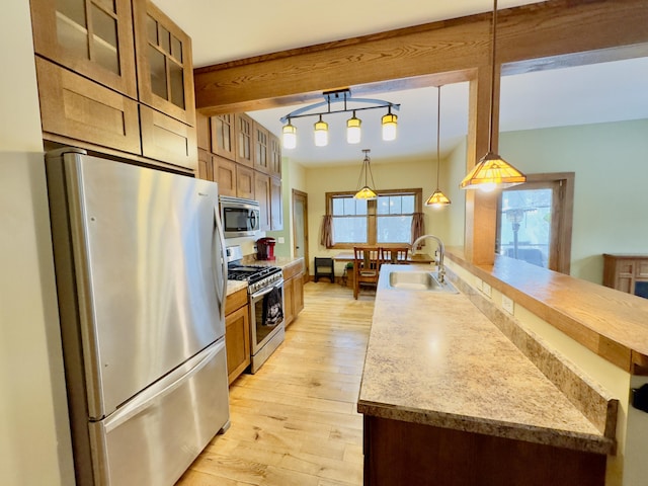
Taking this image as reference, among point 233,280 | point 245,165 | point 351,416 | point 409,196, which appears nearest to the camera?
point 351,416

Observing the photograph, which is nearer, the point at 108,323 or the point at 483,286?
the point at 108,323

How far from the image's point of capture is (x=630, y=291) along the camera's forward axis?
3.49 metres

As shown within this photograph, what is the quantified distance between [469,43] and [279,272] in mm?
2519

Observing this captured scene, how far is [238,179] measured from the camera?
9.61 ft

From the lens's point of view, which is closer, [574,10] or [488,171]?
[488,171]

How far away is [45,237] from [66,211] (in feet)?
0.46

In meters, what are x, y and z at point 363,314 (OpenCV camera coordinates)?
(0.60, 1.07, 4.04)

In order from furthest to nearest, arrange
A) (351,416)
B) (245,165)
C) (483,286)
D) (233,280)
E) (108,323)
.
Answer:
1. (245,165)
2. (233,280)
3. (351,416)
4. (483,286)
5. (108,323)

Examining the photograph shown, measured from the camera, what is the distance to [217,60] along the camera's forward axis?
2.08m

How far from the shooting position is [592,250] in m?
3.76

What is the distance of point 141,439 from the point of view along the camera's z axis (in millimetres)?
1229

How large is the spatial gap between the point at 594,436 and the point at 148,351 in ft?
5.26

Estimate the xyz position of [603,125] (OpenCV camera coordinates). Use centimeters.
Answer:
(376, -159, 362)

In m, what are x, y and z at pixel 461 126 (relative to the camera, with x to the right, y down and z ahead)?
(1.84, -1.57, 3.61)

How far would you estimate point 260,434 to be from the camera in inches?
71.1

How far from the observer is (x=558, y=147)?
12.4ft

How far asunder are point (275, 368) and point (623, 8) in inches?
135

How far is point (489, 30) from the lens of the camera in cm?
162

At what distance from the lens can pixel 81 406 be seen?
1.10 meters

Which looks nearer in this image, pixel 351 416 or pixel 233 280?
pixel 351 416

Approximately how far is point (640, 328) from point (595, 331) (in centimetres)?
14

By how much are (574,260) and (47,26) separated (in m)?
5.49
